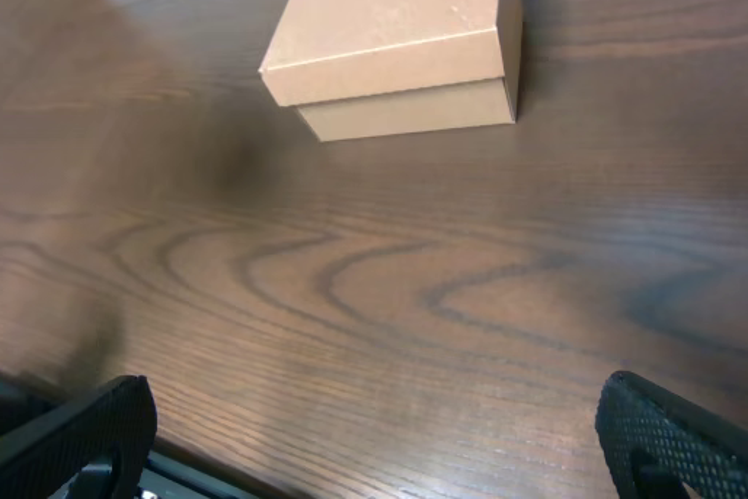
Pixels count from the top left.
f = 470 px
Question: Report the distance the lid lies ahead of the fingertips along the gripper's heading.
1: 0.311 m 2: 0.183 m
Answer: 1: 0.311 m

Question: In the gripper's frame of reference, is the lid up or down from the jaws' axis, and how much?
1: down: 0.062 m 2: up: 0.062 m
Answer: 2: up: 0.062 m

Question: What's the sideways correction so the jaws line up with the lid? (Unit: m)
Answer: Right: 0.005 m.

